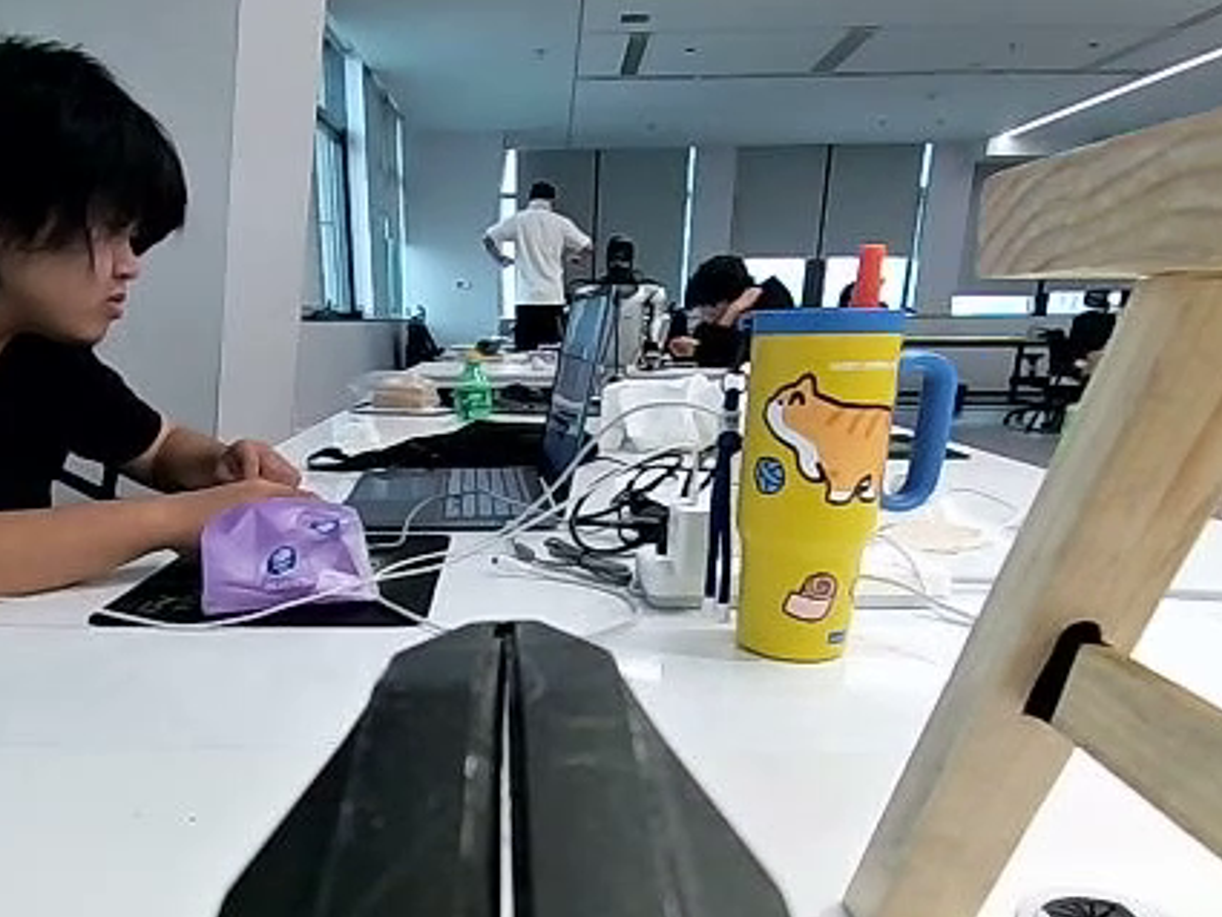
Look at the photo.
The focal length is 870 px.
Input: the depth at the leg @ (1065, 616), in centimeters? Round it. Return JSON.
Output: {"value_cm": 22}
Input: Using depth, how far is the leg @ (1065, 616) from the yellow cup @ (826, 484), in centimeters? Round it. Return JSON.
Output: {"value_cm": 29}
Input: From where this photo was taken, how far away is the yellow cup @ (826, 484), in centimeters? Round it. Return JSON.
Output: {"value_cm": 50}
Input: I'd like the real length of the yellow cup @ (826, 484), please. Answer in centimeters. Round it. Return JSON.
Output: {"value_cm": 21}
